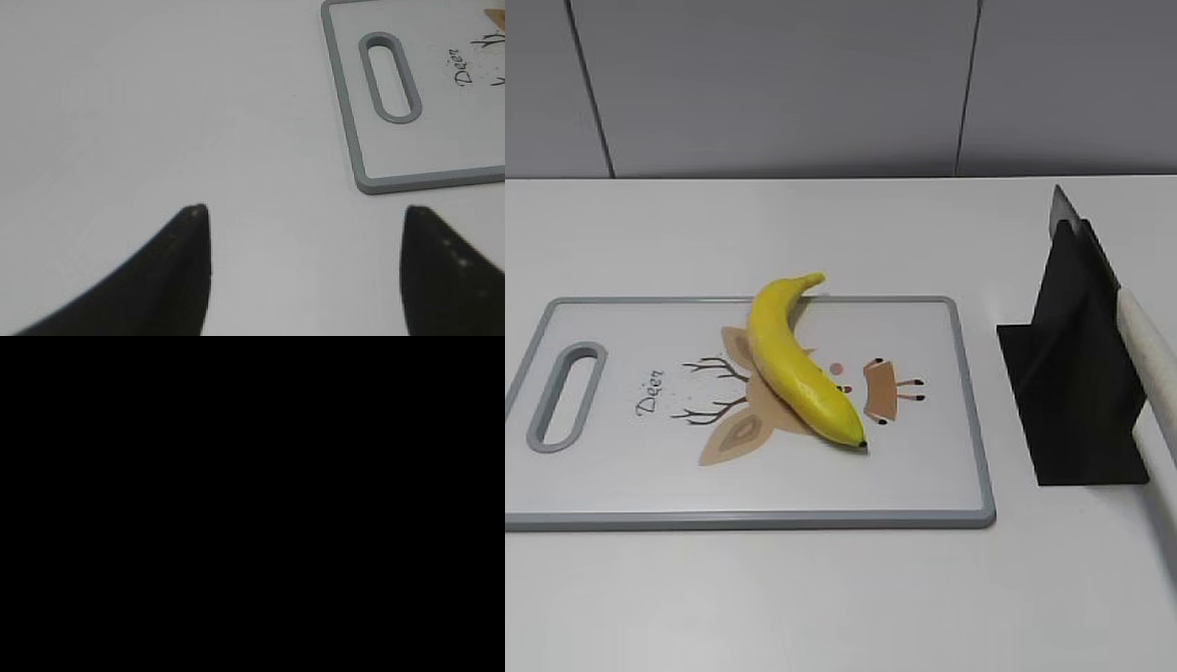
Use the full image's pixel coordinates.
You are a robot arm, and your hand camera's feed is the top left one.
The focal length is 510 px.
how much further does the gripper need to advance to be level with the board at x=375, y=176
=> Roughly 24.0 cm.
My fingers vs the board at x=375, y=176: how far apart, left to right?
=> Looks like 5.7 cm to the right.
